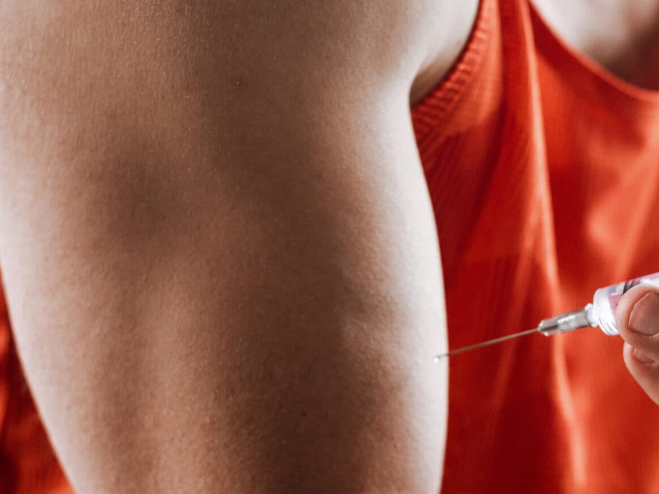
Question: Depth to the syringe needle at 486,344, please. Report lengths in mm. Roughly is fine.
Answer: 498 millimetres

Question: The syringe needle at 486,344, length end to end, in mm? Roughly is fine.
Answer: 35 millimetres

